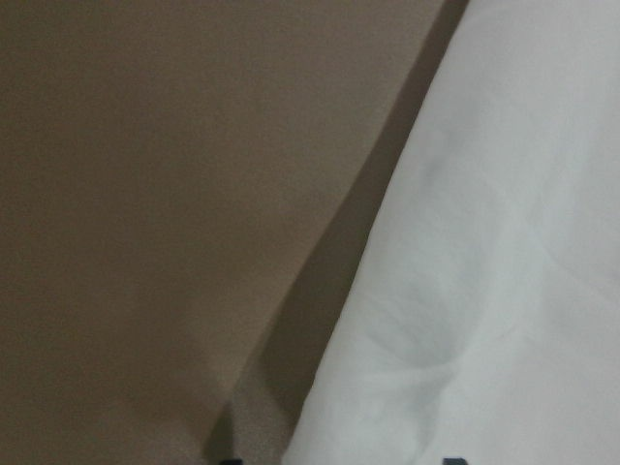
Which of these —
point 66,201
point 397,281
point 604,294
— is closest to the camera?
point 66,201

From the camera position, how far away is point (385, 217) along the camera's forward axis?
0.509 ft

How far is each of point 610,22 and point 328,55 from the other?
123 millimetres

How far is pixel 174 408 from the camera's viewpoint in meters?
0.145

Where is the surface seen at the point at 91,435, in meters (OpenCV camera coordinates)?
(-0.067, 0.062, 0.138)

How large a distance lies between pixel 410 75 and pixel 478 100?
0.088 ft

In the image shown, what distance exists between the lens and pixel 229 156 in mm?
144

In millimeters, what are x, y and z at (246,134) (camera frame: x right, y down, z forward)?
(-21, -32, 145)

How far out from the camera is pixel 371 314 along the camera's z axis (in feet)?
0.499

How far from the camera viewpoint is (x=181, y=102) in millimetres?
138

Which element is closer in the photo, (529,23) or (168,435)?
(168,435)

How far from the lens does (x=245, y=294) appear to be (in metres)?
0.149

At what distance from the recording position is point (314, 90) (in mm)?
150

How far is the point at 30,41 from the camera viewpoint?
0.410ft

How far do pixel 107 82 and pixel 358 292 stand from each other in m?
0.102

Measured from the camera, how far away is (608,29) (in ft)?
0.597

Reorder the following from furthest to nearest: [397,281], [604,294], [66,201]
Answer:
[604,294], [397,281], [66,201]

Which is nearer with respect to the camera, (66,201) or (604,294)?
(66,201)

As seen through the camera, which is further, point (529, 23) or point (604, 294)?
point (604, 294)

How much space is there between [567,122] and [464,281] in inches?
3.02

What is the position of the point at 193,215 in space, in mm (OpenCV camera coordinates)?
(-37, -6, 142)

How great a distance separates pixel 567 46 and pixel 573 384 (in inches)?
5.41

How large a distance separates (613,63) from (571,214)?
0.216ft
